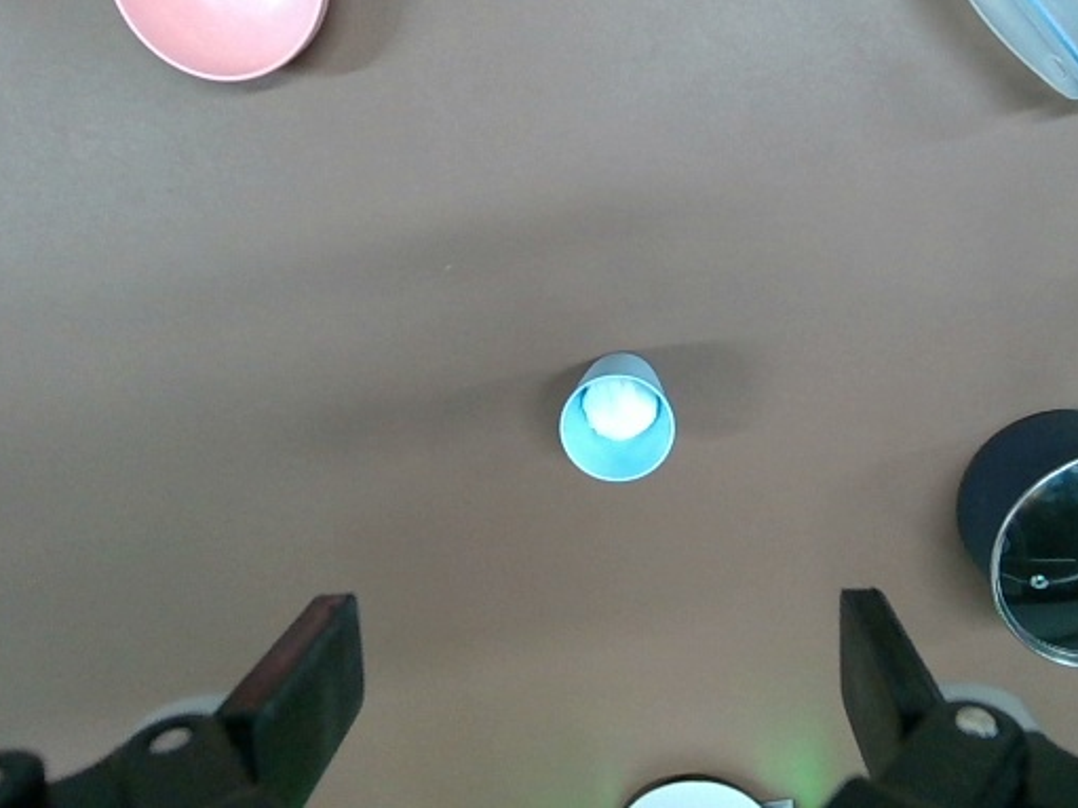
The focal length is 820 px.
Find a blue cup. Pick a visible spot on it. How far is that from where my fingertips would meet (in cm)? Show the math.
Where the fingertips would meet: pixel (603, 602), depth ≈ 16.4 cm
Blue cup: pixel (617, 422), depth ≈ 61.4 cm
Forward = object depth - fingertip depth = 61.4 - 16.4 = 45.0 cm
Right of the fingertips ≈ -1.9 cm
Down from the fingertips ≈ 2.9 cm
Total distance = √(forward² + right² + down²) = √(45.0² + (-1.9)² + 2.9²) = 45.1 cm
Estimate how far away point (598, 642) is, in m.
0.678
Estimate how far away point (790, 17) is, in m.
0.557
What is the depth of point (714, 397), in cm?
62.4
